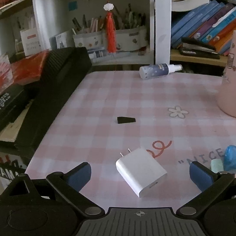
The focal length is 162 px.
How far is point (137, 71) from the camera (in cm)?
44.0
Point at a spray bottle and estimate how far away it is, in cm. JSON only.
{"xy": [159, 71], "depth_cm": 39.8}
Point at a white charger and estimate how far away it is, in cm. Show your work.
Location: (141, 175)
Edge pixels: (126, 182), (153, 157)
Size in pixels = sqrt((153 - 126)^2 + (182 - 157)^2) = 37 px
True size ≈ 4.6 cm
Distance = focal length * true size / size in pixels = 162 * 4.6 / 37 = 20.1 cm
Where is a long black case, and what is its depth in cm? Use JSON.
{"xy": [54, 96], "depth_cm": 30.7}
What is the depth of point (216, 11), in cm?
37.2
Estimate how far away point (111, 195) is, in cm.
18.9
